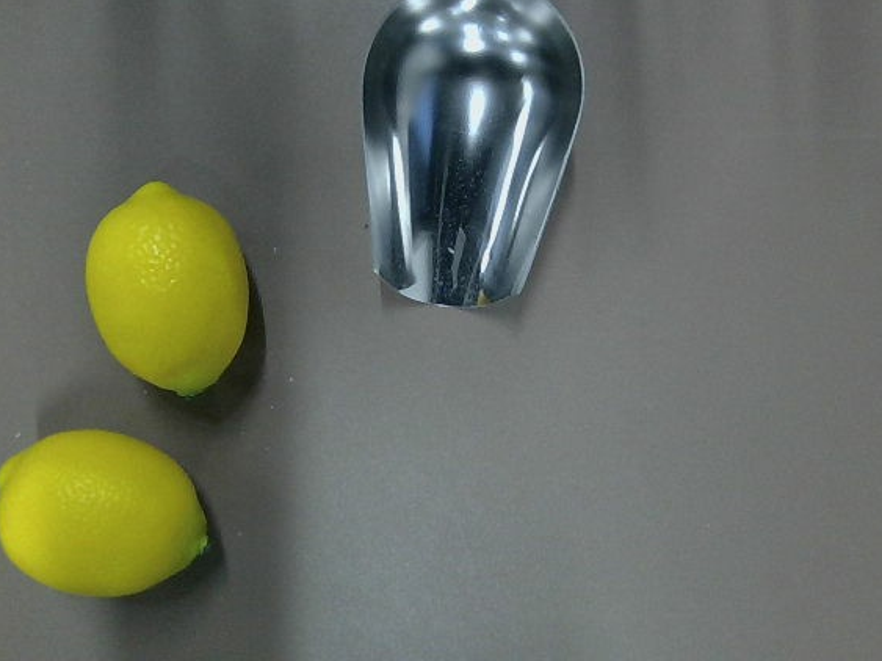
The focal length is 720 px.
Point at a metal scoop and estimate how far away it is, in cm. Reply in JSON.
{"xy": [469, 143], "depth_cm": 32.8}
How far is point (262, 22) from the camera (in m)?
0.354
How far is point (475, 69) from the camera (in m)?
0.319
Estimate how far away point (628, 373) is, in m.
0.365
